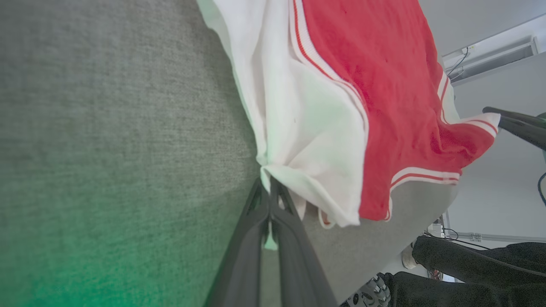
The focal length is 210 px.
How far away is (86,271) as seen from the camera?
0.229ft

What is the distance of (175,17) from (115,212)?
8.8 centimetres

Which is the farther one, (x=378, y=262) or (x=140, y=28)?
(x=378, y=262)

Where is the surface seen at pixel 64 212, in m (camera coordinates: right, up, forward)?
(-0.070, -0.017, 0.067)

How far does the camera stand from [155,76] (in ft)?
0.28

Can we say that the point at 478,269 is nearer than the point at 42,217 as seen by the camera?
No

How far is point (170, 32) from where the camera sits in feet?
0.30

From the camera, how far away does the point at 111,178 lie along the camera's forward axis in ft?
0.25

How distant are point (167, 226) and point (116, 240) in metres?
0.02

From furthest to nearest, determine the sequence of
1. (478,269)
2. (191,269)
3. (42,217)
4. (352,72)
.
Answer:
(478,269)
(352,72)
(191,269)
(42,217)

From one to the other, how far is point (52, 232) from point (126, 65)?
0.214 ft

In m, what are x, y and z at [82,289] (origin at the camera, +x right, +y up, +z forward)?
(-0.067, -0.045, 0.069)

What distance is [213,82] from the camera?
0.10 meters

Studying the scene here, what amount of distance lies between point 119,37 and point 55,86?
0.096ft

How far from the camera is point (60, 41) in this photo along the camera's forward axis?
0.07 m

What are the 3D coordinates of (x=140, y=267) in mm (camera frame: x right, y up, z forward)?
(-53, -42, 81)

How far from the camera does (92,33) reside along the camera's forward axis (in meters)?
0.07

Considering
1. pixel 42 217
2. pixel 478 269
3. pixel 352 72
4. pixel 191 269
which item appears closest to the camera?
pixel 42 217

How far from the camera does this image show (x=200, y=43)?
0.10 m

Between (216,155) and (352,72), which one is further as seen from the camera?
(352,72)

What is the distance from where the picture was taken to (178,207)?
9.0cm

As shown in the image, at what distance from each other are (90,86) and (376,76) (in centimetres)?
20.0
